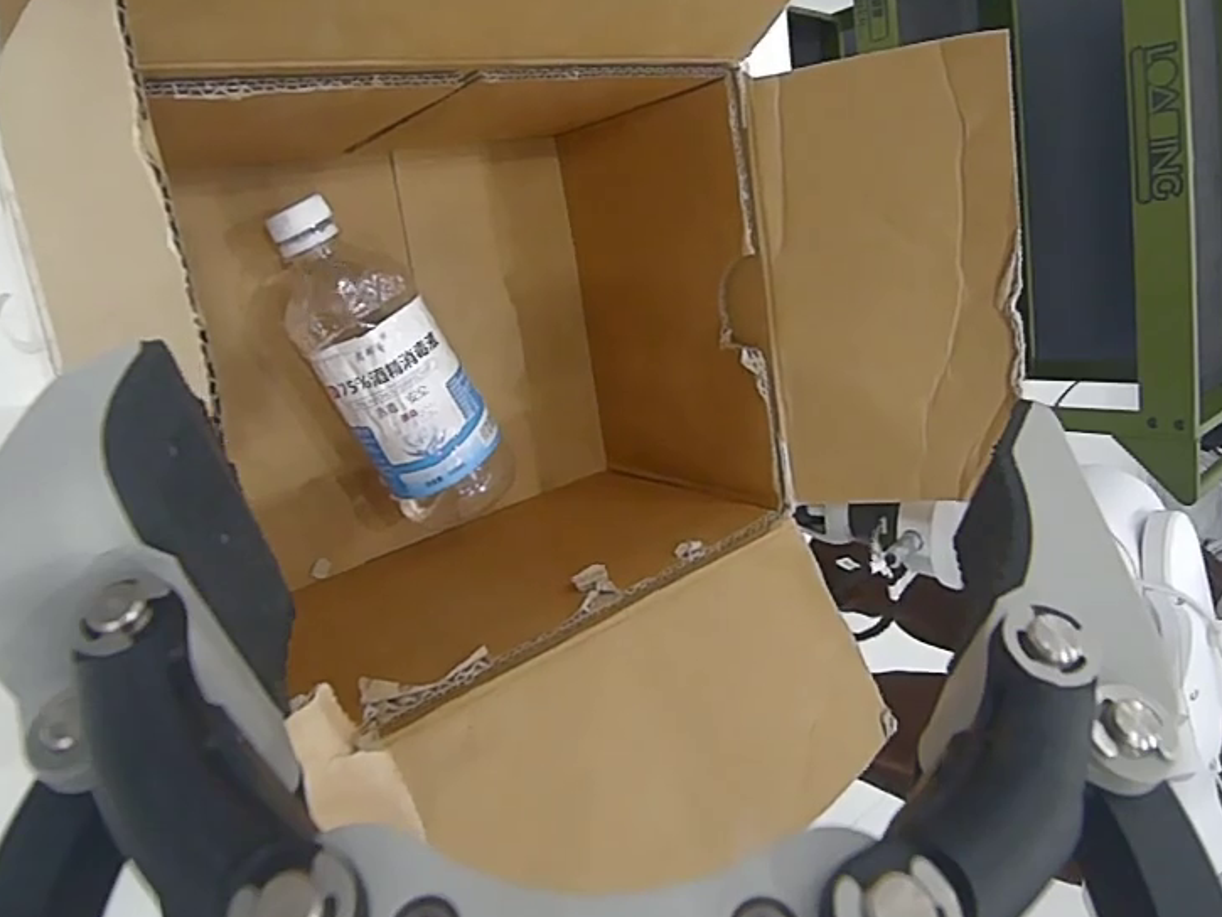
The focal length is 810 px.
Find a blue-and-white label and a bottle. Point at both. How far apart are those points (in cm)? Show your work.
Blue-and-white label: at (396, 383), depth ≈ 34.1 cm
Bottle: at (358, 322), depth ≈ 34.1 cm
Gap across the image ≈ 3.1 cm
Depth gap = 34.1 - 34.1 = 0.0 cm
Total distance = √(gap across the image² + depth gap²) = √(3.1² + 0.0²) = 3.1 cm
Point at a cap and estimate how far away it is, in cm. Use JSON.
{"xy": [314, 211], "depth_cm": 34.4}
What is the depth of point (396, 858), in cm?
6.4
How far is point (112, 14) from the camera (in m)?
0.129
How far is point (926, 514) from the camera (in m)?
0.485
